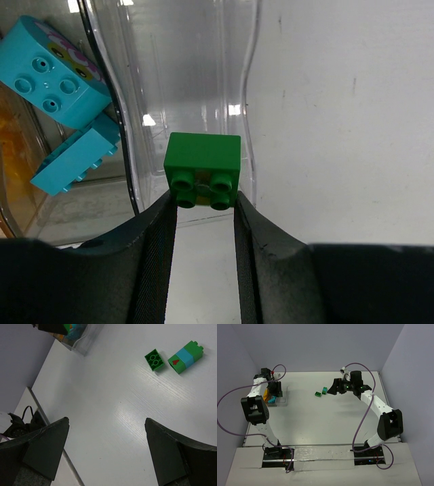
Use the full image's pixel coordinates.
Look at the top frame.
<question>Are the gripper fingertips closer than 0.89 in to the small green brick at pixel (203, 168)?
Options: Yes | No</question>
<answer>No</answer>
